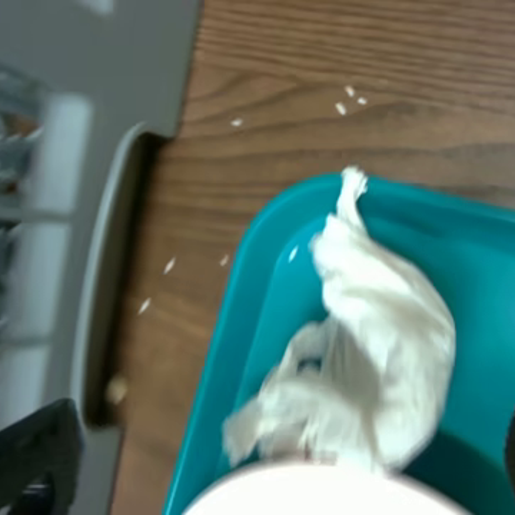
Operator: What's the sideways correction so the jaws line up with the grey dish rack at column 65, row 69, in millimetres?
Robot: 88 mm to the left.
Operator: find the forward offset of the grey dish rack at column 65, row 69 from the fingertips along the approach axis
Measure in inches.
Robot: 4.7 in.
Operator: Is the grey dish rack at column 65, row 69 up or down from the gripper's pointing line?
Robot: Up.
